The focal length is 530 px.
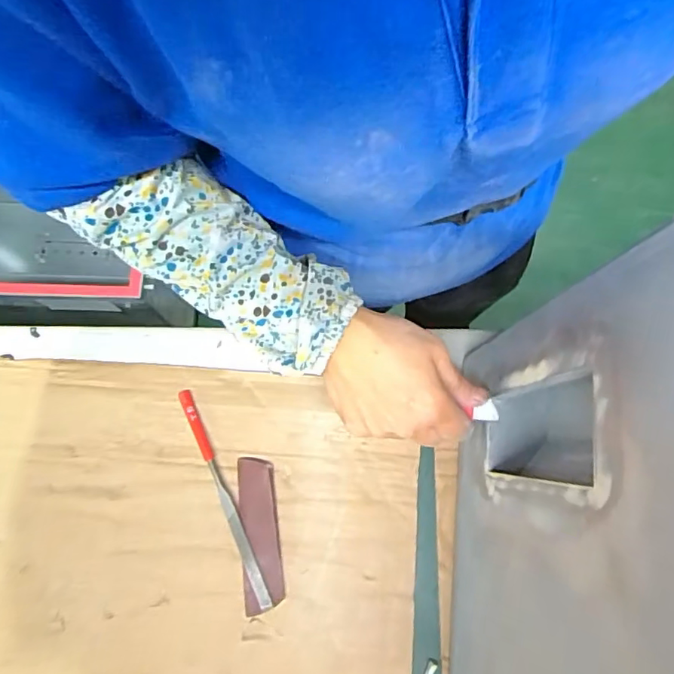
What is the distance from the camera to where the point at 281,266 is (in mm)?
318

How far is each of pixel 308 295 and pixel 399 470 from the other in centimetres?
19.5

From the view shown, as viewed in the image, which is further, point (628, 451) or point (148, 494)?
point (148, 494)

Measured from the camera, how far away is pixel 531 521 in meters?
0.273

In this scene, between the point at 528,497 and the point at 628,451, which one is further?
the point at 528,497

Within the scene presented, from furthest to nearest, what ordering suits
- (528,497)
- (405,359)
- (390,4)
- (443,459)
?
(443,459)
(405,359)
(528,497)
(390,4)

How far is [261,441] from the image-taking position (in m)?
0.437

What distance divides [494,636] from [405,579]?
117 mm

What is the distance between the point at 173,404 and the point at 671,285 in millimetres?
365

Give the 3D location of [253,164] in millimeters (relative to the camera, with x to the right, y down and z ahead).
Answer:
(-41, -84, 259)

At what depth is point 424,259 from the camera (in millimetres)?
386

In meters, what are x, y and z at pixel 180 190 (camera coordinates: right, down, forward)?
(-0.087, -0.082, 0.297)

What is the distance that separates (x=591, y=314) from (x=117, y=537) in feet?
1.233

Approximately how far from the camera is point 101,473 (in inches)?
17.04

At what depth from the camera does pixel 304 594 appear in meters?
0.416

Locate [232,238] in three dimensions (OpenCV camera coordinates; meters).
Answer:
(-0.061, -0.057, 0.310)

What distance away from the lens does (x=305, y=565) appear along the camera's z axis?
0.421 m

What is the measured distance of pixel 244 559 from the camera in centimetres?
40.9

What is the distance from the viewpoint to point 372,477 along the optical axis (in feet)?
1.428

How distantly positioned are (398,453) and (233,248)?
225 millimetres

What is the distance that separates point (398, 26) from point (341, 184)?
68mm

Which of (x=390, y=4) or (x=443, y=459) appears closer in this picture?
(x=390, y=4)

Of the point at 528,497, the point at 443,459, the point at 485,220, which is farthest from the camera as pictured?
the point at 443,459
